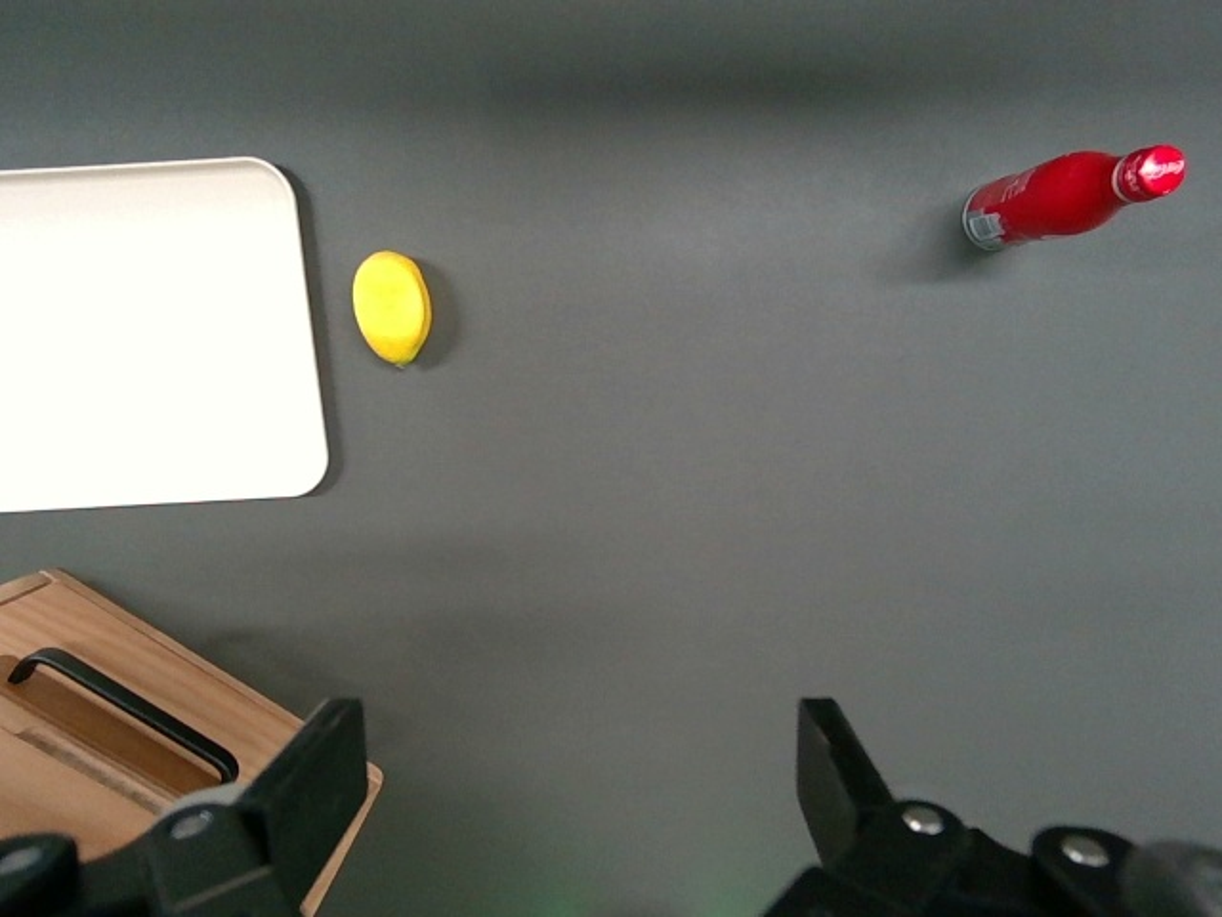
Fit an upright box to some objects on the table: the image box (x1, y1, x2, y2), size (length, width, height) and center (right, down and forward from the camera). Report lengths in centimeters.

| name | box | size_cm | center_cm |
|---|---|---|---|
| red bottle | [962, 145, 1186, 250] | [4.4, 4.3, 18.5] | [29.0, -17.1, 48.7] |

